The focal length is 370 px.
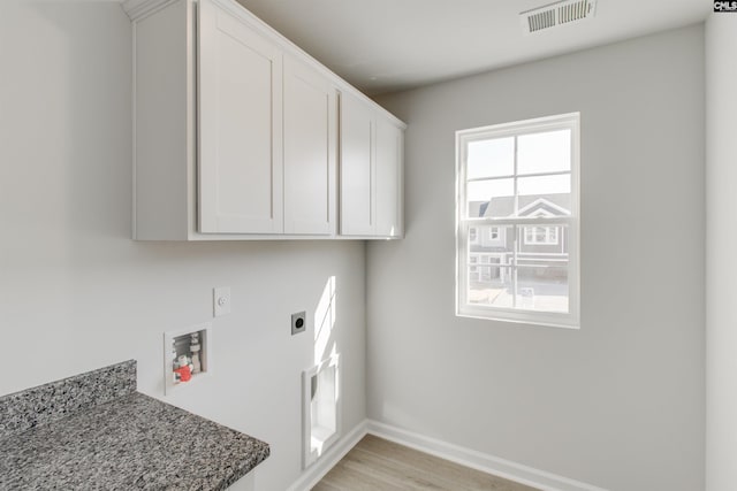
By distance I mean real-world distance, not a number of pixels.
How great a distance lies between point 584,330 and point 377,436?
164 centimetres

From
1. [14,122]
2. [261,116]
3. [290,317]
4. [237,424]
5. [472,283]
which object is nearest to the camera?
[14,122]

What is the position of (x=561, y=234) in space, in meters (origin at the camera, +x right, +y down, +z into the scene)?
(1.16, -0.07, 2.22)

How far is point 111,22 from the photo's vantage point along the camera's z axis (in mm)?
1296

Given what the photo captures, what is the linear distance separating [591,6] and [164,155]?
1918 mm

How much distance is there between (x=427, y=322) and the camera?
2.58 meters

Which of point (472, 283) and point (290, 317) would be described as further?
point (472, 283)

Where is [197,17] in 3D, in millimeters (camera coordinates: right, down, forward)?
(-565, -754, 1216)

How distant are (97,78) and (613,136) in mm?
2384

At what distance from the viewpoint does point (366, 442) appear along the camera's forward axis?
2.69 m

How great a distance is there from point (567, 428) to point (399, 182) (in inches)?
72.2

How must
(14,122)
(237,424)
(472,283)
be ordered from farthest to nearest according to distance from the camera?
1. (472,283)
2. (237,424)
3. (14,122)

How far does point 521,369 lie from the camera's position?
228 centimetres

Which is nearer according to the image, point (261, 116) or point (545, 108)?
point (261, 116)

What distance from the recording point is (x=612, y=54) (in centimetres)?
201

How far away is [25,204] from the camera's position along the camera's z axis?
109 centimetres

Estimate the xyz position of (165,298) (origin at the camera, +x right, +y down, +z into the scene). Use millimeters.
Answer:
(-804, 209, 1454)

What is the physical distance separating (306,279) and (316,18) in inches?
54.0

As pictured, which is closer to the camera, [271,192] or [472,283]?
[271,192]

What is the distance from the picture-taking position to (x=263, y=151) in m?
1.46

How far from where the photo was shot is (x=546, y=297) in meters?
2.26

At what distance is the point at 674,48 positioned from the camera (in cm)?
187

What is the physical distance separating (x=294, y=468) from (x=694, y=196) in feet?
8.44
